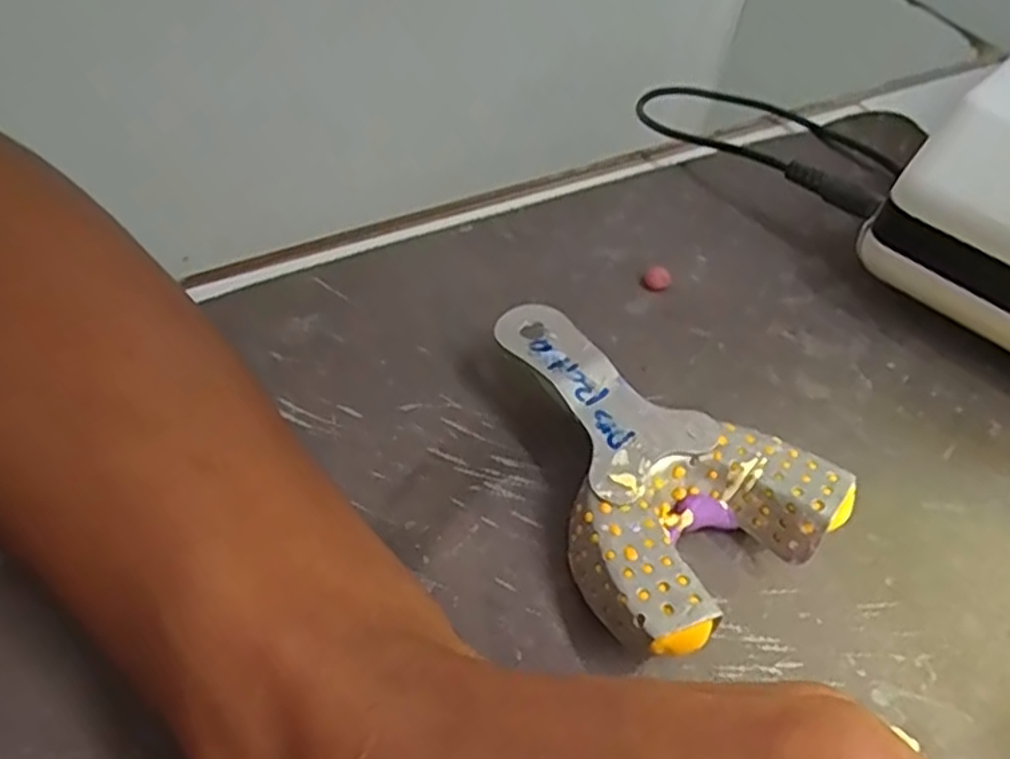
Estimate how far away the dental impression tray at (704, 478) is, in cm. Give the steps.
Edges: (494, 323), (848, 519)
Physical size ≈ 10.5 cm
Size in the image = √((848 - 494)² + (519 - 323)²) = 405 px
Focal length ≈ 760 px
Distance from the camera = focal length · physical size / size in the image = 760 · 10.5 / 405 = 19.7 cm
